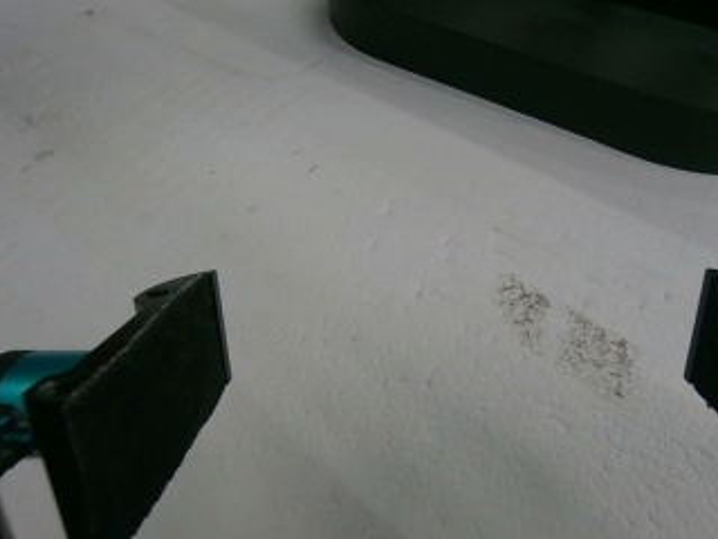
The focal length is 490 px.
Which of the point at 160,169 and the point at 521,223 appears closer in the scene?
the point at 521,223

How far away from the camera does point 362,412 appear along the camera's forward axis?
0.147 meters

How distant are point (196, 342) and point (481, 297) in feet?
0.352

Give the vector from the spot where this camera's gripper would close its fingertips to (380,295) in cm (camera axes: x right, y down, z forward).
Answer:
(-1.1, 0.3, 6.2)

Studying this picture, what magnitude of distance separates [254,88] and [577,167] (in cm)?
16.7

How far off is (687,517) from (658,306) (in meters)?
0.068

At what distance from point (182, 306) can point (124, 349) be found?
0.053 ft

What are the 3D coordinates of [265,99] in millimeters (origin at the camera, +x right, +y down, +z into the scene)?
(-47, -87, 254)

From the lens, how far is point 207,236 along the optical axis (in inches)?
7.78

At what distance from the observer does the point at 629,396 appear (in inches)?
5.57

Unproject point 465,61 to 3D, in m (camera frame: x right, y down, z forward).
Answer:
(0.052, -0.102, 0.234)

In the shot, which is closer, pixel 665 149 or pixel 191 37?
pixel 665 149

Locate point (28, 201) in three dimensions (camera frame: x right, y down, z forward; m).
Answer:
(-0.140, -0.029, 0.220)

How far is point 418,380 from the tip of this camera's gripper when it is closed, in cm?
4.9

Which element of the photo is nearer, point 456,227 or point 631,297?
point 631,297

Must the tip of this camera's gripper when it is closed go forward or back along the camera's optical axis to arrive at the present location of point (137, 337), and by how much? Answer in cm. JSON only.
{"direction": "back", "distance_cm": 3.8}

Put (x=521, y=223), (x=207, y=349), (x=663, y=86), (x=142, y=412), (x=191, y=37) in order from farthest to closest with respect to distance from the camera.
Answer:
(x=191, y=37), (x=663, y=86), (x=521, y=223), (x=207, y=349), (x=142, y=412)

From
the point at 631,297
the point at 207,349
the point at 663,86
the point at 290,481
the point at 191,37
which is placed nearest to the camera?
the point at 207,349

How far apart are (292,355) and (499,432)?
0.226ft

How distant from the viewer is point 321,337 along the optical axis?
0.540 ft

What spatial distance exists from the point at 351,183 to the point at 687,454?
0.506ft

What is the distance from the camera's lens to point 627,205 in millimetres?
189

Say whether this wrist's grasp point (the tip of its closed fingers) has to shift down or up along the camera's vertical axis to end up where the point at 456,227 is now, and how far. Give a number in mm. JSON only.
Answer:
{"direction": "up", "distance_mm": 23}

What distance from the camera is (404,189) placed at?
205mm

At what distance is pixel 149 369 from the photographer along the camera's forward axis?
0.245 ft

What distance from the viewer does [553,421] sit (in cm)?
13.9

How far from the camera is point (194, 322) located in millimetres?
89
